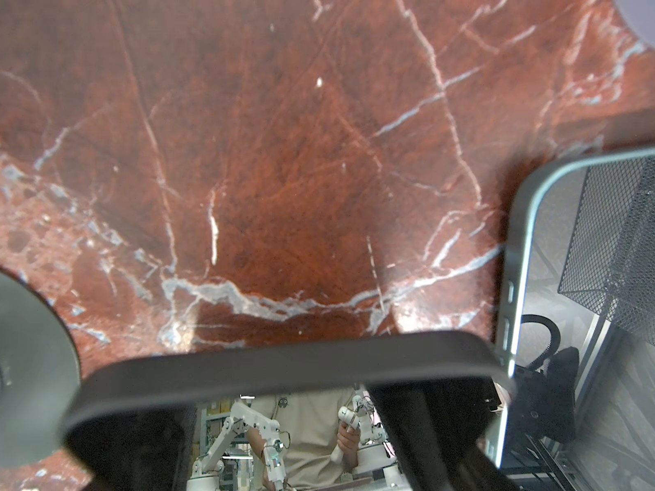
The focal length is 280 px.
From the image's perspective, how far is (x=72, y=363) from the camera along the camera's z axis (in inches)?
3.28

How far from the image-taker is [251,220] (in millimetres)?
77

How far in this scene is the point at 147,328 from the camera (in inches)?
3.29

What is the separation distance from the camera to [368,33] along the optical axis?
6.7cm

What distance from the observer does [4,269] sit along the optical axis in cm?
7.3

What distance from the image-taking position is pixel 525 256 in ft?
0.264

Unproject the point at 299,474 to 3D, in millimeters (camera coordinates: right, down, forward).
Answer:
(-10, 73, 94)

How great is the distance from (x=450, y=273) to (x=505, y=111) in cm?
4.4

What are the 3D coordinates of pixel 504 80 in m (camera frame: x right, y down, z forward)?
(0.045, -0.039, 0.074)

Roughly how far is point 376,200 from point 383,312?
3.4 cm

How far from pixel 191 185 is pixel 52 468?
12.0cm

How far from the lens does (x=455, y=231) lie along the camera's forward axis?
0.086 m

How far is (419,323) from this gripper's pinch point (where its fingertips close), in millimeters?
47

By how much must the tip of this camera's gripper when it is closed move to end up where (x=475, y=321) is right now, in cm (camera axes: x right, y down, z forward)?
(5.8, -2.7, 0.3)

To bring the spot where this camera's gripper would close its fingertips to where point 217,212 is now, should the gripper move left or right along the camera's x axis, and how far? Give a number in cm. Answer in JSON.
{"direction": "left", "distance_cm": 2.2}

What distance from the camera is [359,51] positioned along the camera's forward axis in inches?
2.68

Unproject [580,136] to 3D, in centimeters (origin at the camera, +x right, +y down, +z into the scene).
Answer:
(6.8, -2.8, 8.1)

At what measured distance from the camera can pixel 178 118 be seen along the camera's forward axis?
2.64 inches

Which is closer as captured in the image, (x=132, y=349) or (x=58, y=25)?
(x=58, y=25)

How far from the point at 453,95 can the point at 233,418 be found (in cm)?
11.0

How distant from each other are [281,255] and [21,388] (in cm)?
9.7
